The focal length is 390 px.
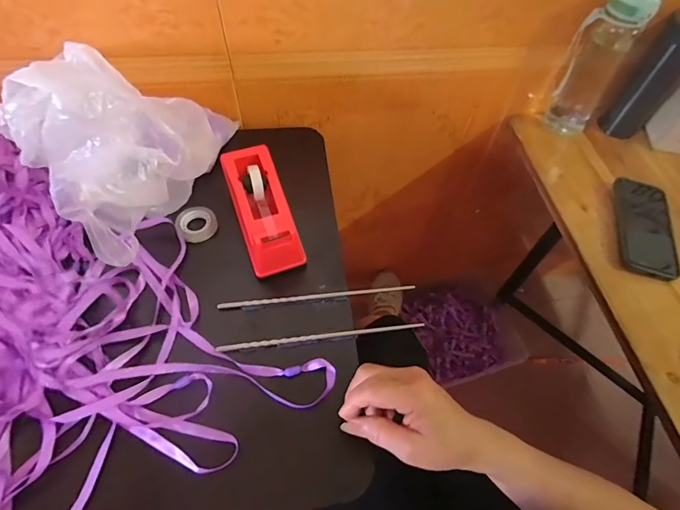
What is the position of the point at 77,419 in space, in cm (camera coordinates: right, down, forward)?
(-24.0, 15.0, 38.3)

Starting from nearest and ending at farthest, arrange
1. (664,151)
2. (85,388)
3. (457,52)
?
1. (85,388)
2. (457,52)
3. (664,151)

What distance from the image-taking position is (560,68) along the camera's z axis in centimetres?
62.4

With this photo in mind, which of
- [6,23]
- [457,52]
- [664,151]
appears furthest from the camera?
[664,151]

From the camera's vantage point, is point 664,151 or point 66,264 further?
point 664,151

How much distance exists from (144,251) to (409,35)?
449 millimetres

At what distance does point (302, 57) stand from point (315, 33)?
4.1cm

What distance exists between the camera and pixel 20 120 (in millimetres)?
365

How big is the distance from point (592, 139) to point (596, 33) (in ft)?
0.59

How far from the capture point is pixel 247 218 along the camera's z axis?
457 mm

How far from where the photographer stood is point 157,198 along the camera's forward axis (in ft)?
1.38

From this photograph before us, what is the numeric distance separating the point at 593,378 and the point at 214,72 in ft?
4.21

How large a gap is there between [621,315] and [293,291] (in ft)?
1.37

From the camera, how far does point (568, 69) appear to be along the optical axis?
618mm

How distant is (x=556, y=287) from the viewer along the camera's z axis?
130.2 centimetres

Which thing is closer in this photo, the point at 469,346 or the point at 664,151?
the point at 664,151

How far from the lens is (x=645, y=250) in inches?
29.48

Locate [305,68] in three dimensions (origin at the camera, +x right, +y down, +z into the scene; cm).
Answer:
(-4.9, -27.6, 57.5)

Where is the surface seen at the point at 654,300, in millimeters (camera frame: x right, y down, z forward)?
(417, 59, 500)

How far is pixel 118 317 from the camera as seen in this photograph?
0.43 metres

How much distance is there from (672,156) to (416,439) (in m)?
0.66

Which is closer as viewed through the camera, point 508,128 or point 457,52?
point 457,52

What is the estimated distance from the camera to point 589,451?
1216 mm
